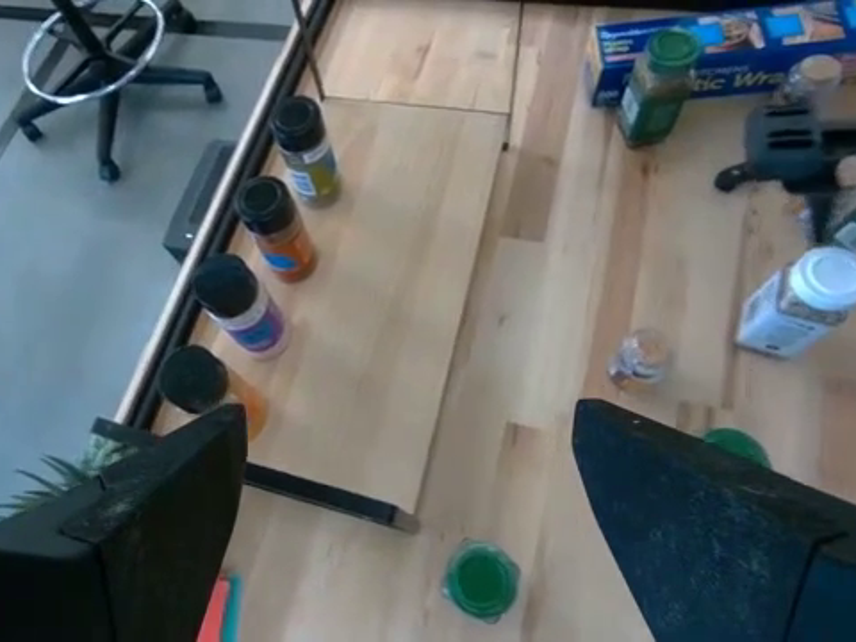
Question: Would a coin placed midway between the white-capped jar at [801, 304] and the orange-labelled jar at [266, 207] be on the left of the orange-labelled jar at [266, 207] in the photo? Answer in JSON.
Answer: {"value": "no"}

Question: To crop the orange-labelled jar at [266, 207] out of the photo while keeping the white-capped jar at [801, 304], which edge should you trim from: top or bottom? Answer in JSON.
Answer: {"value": "top"}

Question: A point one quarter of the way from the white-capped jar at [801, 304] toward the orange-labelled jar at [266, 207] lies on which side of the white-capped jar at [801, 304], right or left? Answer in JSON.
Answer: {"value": "left"}

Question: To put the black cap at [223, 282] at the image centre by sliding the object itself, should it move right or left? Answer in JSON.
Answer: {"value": "right"}

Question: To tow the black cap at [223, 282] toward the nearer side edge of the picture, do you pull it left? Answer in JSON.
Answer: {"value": "yes"}

